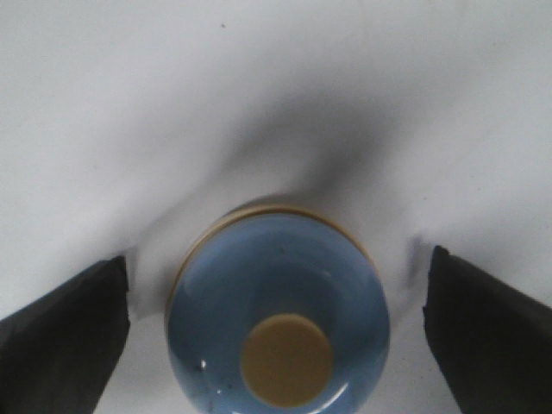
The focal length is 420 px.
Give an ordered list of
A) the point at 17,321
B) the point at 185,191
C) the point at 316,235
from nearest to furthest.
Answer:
the point at 17,321
the point at 316,235
the point at 185,191

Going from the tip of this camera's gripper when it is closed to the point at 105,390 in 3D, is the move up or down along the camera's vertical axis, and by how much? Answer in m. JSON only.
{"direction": "down", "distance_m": 0.024}

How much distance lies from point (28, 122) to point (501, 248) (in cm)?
14.5

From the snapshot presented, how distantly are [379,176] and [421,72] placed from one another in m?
0.035

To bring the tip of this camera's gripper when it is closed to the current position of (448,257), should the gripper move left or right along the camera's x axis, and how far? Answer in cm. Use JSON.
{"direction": "right", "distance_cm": 4.5}

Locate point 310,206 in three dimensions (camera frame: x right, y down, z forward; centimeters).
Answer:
(1.0, 0.5, 12.8)

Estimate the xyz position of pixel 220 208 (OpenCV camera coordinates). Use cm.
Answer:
(-1.7, 0.6, 12.6)

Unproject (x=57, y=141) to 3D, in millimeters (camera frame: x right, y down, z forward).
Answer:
(-62, -14, 121)

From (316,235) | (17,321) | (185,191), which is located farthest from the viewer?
(185,191)

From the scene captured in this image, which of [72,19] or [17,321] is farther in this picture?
[72,19]

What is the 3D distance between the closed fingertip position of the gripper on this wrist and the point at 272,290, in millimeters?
23

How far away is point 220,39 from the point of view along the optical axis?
0.126 metres

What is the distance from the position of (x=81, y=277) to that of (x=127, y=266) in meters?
0.023

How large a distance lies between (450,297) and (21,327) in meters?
0.094

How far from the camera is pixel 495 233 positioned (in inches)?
5.27

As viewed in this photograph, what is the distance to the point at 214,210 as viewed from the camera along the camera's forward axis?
125 millimetres

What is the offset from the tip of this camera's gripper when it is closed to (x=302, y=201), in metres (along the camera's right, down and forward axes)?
(0.008, -0.029, 0.012)

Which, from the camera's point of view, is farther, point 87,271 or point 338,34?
point 338,34

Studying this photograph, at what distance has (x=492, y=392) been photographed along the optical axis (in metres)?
0.090

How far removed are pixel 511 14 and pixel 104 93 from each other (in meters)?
0.126

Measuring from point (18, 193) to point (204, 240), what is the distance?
53 mm

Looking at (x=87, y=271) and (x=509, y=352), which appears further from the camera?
(x=87, y=271)

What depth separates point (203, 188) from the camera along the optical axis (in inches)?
4.93

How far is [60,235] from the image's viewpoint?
12.1 cm

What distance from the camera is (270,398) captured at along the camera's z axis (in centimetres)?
9.1

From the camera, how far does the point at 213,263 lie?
0.100 metres

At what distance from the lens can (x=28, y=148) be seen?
4.74 inches
